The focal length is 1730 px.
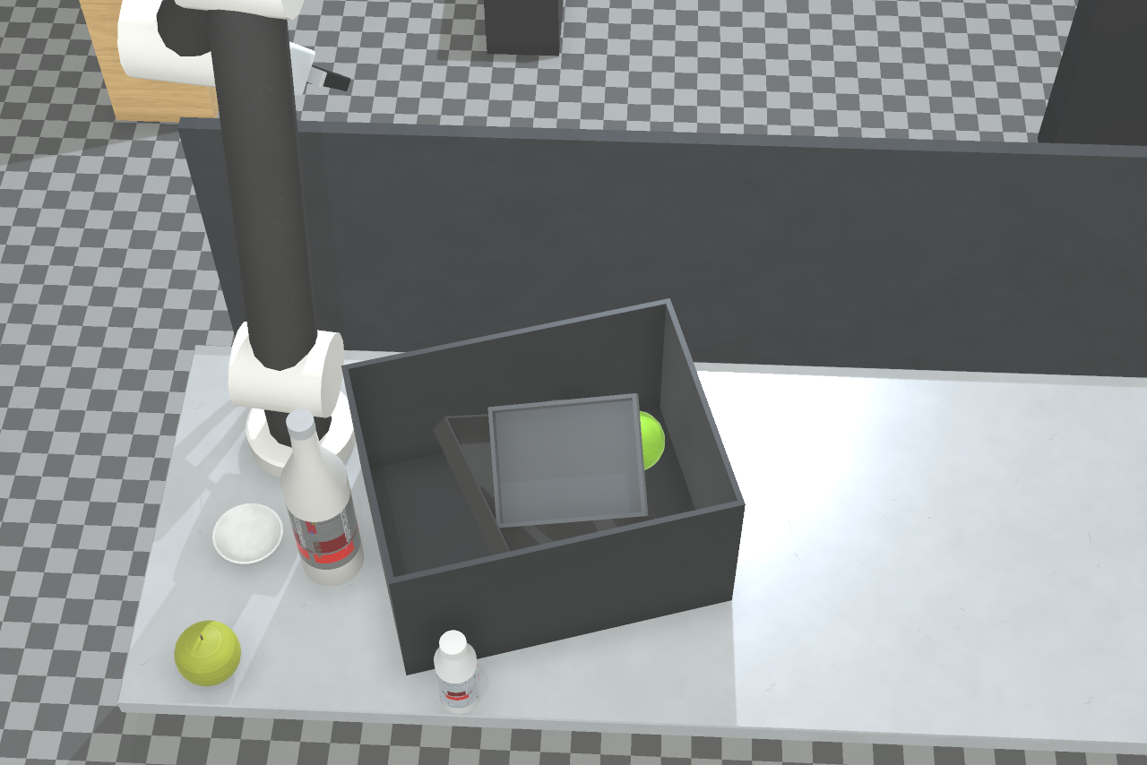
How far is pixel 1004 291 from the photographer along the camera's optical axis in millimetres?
2420

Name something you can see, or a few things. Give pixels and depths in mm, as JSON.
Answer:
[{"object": "bowl", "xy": [247, 533], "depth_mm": 2142}, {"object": "tray", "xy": [567, 460], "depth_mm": 1968}]

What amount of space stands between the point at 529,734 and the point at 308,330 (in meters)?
0.98

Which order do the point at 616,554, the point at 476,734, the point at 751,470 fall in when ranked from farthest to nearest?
the point at 476,734
the point at 751,470
the point at 616,554

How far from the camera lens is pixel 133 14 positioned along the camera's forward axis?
6.165ft

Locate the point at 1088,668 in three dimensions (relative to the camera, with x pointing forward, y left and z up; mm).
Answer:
(2031, -604, -336)

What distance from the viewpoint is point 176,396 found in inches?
124.26

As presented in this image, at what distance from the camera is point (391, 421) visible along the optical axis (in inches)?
83.71

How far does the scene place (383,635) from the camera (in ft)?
6.77

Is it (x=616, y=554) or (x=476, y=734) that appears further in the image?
(x=476, y=734)

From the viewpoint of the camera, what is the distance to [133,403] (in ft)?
10.33

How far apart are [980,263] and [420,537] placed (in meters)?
0.86

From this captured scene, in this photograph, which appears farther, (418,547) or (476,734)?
(476,734)

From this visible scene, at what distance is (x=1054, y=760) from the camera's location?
273.2 centimetres

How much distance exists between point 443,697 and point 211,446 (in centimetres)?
48.5

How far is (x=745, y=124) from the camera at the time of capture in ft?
11.63

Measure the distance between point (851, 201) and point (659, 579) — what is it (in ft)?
2.00

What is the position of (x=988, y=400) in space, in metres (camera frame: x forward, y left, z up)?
(2.256, -0.542, -0.024)
